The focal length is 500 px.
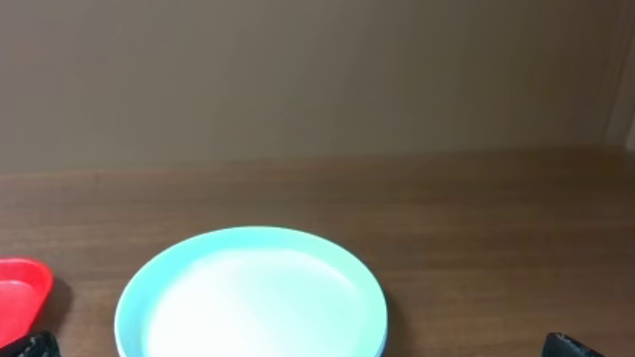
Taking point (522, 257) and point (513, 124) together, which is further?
point (513, 124)

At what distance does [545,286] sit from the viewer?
40.8cm

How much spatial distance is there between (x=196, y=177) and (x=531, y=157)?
419mm

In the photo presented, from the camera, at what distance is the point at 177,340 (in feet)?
1.09

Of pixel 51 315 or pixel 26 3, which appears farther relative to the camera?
pixel 26 3

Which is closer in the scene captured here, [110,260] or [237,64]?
[110,260]

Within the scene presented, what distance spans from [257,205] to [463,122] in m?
0.29

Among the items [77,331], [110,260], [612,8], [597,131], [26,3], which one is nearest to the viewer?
[77,331]

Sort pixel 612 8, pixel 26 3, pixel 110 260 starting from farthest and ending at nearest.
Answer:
pixel 612 8 → pixel 26 3 → pixel 110 260

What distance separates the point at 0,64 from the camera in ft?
1.75

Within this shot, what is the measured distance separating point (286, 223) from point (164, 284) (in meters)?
0.15

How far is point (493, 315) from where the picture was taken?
37.4 centimetres

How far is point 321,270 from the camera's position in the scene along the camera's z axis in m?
0.40

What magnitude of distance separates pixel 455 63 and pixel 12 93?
1.696 feet

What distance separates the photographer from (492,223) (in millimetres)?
493

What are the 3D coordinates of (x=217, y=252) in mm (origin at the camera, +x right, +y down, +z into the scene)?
(-82, 61, 404)

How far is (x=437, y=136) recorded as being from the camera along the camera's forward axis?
64.0 cm

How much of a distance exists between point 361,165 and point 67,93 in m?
0.35

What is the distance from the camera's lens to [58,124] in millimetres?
570

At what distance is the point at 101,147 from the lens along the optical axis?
1.932 feet

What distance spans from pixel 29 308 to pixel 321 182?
0.32m

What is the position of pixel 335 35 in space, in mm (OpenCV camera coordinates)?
(20, -164, 567)

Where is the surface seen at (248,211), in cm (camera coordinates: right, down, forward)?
(-7.1, 3.3, 50.6)
